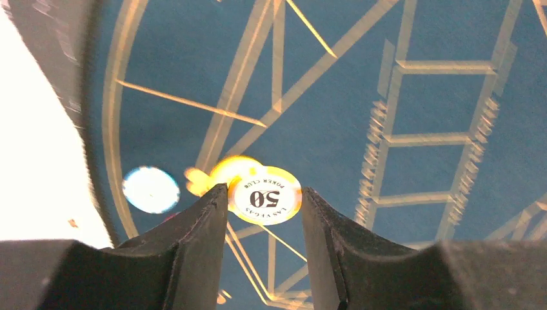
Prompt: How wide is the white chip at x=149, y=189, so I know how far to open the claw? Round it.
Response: roughly 5 cm

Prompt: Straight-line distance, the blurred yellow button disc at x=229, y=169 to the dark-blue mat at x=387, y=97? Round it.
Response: roughly 14 cm

